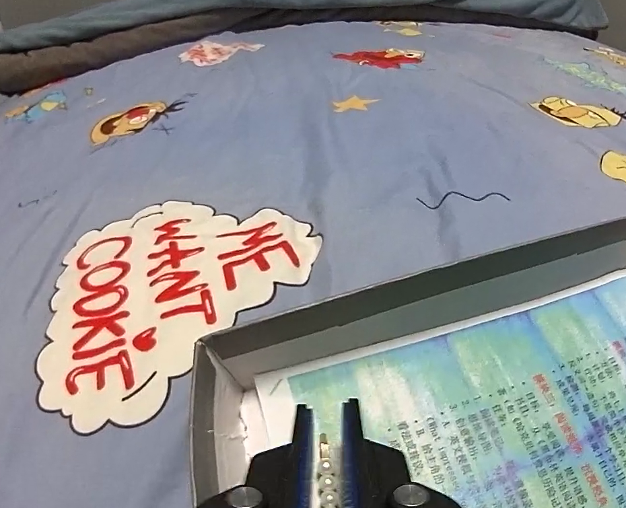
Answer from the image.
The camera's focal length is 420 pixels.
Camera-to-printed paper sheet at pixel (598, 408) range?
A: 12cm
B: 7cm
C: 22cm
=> A
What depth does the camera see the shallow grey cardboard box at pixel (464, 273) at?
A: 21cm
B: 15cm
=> B
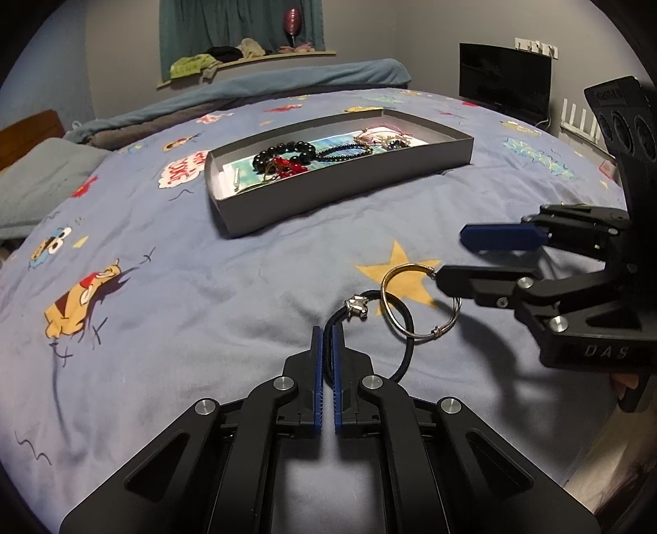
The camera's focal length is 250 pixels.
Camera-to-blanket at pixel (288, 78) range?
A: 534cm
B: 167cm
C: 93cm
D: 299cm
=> C
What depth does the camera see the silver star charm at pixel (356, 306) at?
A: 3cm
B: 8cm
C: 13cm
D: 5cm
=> C
